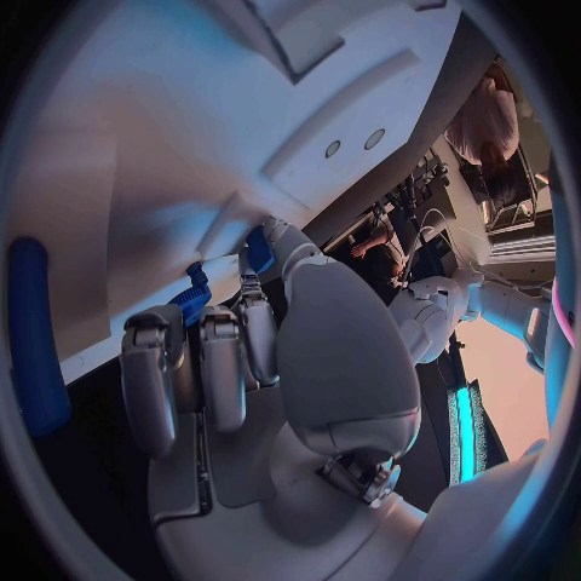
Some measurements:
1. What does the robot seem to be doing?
Handling a blue object
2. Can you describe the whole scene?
A grey robotic hand fills the middle of a round, wide-angle view, with blue objects and a large pale surface beside it. On the right there are white robot parts and a glowing cyan light strip. People can be seen in the background toward the upper right, and the view looks tilted.
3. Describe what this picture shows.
A wrist camera view shows a grey robotic hand with jointed fingers near blue objects and a pale surface.
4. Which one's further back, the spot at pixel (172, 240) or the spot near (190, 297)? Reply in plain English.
The spot near (190, 297) is the farther one.
